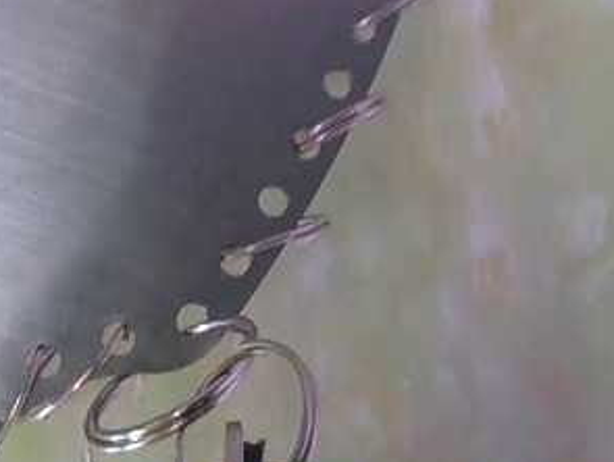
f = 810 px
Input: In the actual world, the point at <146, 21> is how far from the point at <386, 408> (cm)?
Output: 9.1 cm
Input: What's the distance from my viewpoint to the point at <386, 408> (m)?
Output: 0.170 m
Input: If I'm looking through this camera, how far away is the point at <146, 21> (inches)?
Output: 5.2 in
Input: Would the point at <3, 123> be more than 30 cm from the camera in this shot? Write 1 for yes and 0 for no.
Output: 0
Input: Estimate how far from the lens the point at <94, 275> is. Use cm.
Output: 13.2 cm
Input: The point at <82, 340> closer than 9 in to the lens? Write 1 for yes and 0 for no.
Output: 1
